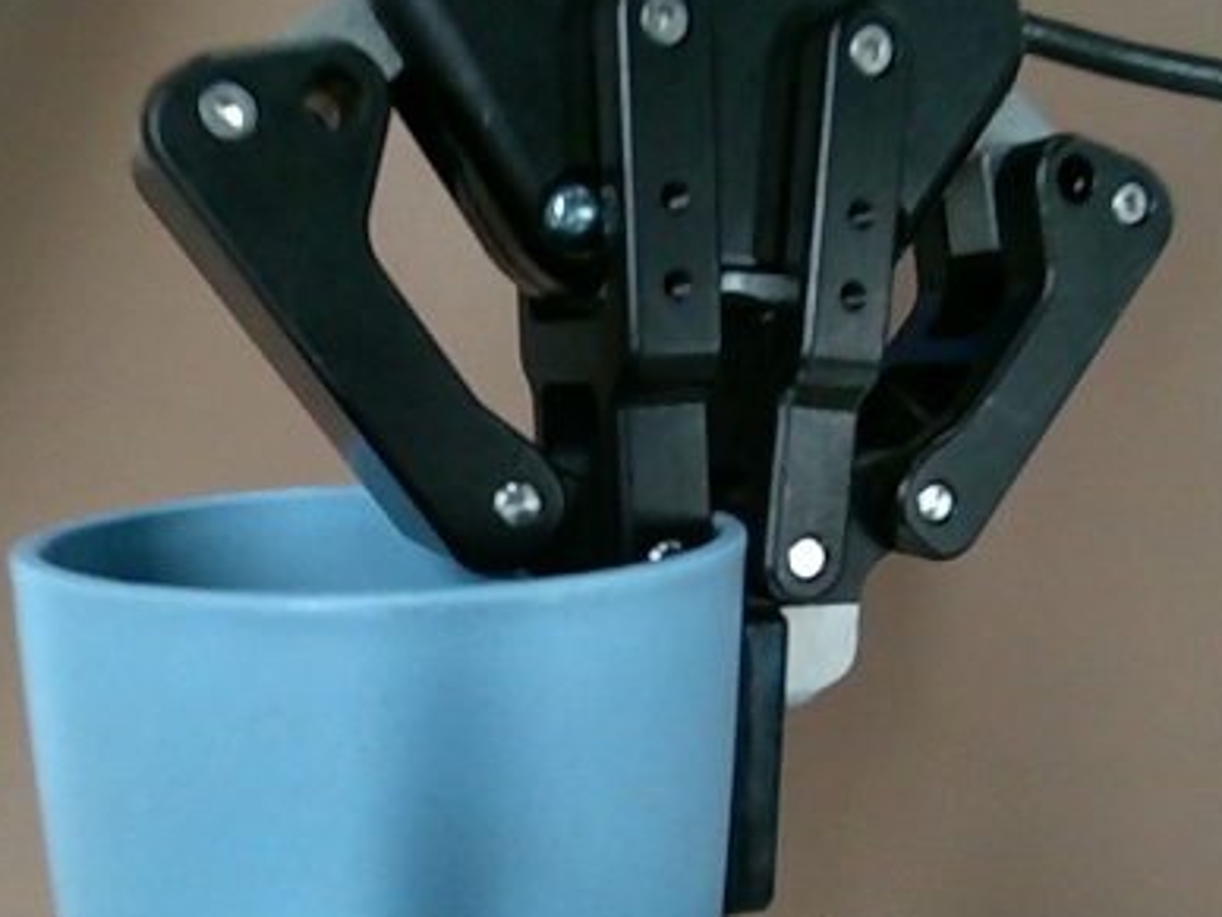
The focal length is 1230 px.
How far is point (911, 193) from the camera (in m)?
0.151
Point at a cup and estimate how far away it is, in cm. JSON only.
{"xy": [379, 865], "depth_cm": 11.3}
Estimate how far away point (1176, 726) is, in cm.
56.6
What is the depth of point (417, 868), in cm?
11.4
